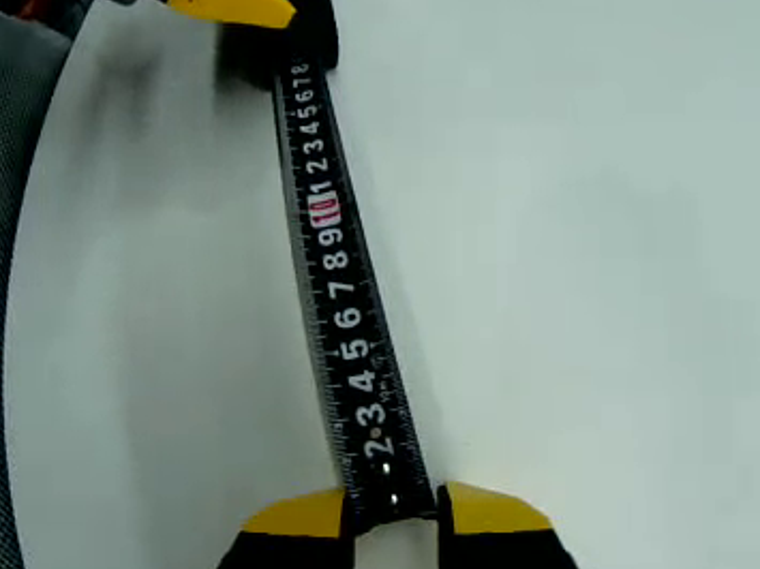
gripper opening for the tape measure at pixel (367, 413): 2.5cm
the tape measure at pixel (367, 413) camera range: 12.5cm
